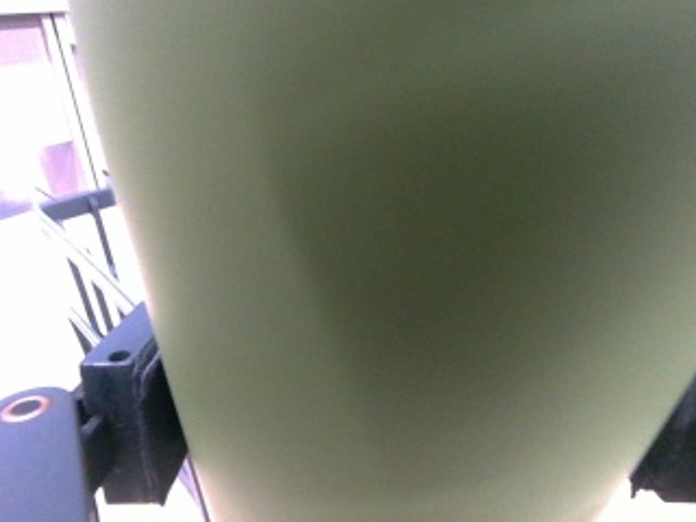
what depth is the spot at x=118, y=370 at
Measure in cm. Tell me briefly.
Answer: It's roughly 6.6 cm from the lens.
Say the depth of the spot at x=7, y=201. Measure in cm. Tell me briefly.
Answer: Its depth is about 184.8 cm.
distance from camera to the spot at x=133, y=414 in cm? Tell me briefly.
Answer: The spot at x=133, y=414 sits about 6.9 cm away.
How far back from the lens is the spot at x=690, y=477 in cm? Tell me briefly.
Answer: Roughly 7.3 cm.
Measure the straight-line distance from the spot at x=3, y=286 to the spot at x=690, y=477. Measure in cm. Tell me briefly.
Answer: Around 35.9 cm.
